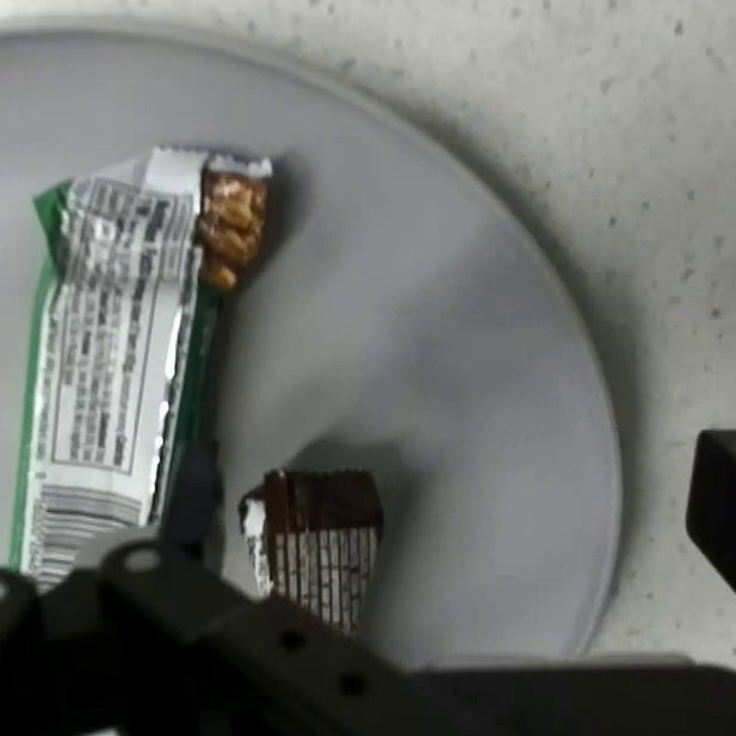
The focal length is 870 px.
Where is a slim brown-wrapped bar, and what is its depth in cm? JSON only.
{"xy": [310, 517], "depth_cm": 21.8}
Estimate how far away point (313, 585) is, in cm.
22.1
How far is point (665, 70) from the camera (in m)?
0.201
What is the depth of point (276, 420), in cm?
23.2
